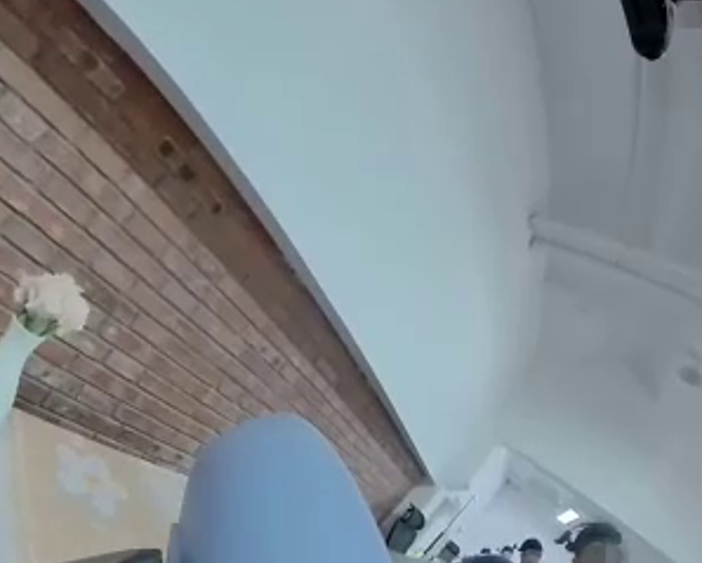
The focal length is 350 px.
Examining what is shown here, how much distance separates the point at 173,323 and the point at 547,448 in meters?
4.909

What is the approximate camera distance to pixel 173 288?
873 millimetres

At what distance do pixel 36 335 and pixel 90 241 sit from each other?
0.355 m

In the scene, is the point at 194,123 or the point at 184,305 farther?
the point at 184,305

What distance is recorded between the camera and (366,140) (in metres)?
1.069

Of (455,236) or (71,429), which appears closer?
(71,429)

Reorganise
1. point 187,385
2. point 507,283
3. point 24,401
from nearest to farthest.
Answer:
1. point 24,401
2. point 187,385
3. point 507,283

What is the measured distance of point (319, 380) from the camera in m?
1.491

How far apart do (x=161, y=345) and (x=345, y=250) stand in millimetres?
619

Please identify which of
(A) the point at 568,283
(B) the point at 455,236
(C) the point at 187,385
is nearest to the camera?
(C) the point at 187,385

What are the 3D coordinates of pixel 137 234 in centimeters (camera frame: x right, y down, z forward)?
(-49.7, -13.7, 77.0)

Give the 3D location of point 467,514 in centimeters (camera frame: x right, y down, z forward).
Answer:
(213.7, 364.3, 515.1)

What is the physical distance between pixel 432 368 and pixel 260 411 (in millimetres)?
1087

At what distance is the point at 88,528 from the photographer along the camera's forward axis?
387mm

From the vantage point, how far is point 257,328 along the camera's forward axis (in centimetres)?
114.2

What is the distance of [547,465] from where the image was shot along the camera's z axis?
4245 millimetres

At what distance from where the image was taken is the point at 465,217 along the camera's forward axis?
1703 millimetres

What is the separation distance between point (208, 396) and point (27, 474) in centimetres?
69.2

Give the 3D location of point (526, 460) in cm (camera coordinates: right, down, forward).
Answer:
(260.4, 233.3, 461.8)

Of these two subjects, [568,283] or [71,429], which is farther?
[568,283]

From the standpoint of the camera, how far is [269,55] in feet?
2.503

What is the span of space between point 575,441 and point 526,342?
152.5 centimetres

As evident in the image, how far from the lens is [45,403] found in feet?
2.119
